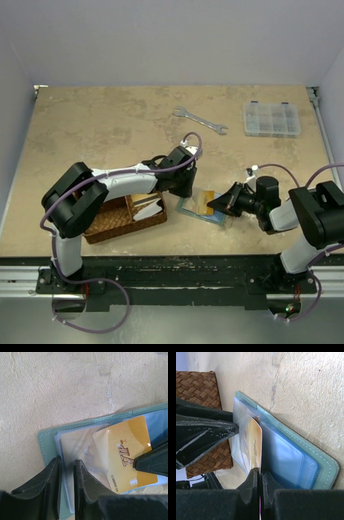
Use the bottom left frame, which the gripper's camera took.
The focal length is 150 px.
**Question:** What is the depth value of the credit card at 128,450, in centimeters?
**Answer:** 16.3 centimetres.

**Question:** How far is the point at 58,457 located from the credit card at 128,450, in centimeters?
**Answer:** 7.5 centimetres.

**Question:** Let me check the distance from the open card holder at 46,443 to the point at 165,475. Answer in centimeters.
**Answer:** 12.4 centimetres.

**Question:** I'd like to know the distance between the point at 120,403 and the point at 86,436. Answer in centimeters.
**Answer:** 5.0 centimetres.

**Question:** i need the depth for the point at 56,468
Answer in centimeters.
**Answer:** 11.3 centimetres.

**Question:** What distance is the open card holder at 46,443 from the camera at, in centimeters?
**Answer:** 14.7 centimetres.

